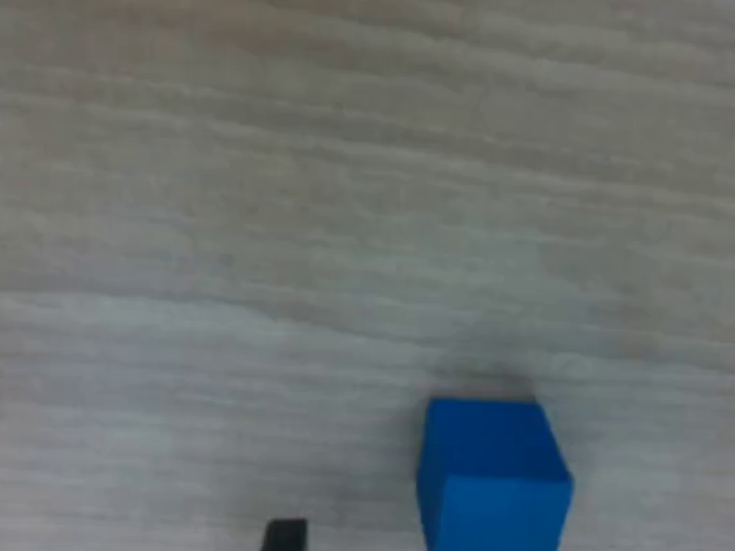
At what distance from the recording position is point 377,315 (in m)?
0.164

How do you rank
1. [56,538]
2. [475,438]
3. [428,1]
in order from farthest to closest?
[56,538] → [475,438] → [428,1]

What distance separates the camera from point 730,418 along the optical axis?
18.0 centimetres

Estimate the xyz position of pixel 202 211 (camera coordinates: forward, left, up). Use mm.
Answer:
(152, 31, 12)

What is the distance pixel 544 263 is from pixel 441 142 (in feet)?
0.110

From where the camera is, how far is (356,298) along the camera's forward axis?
0.162m

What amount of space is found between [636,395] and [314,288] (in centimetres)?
7.5

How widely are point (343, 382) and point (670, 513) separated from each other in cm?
8.7

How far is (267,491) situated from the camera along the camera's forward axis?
18.4cm

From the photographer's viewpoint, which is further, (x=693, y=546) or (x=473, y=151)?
(x=693, y=546)

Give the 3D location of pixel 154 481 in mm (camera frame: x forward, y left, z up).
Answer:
(181, 48, -46)

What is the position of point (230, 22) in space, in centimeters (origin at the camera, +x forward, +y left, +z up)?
(13.7, 2.4, 4.3)

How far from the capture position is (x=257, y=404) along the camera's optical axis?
17.3cm

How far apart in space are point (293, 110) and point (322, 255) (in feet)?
0.097

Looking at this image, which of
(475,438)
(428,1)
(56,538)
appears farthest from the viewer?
(56,538)

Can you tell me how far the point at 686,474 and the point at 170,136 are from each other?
0.451 feet

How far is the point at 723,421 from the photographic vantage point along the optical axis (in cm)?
18.0

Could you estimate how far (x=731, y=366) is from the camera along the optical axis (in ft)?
0.569

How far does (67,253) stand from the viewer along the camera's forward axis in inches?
6.08

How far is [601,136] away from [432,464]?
0.241 ft

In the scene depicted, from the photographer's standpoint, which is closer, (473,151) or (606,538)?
(473,151)

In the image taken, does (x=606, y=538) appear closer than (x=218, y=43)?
No

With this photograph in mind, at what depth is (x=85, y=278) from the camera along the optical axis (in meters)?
0.157
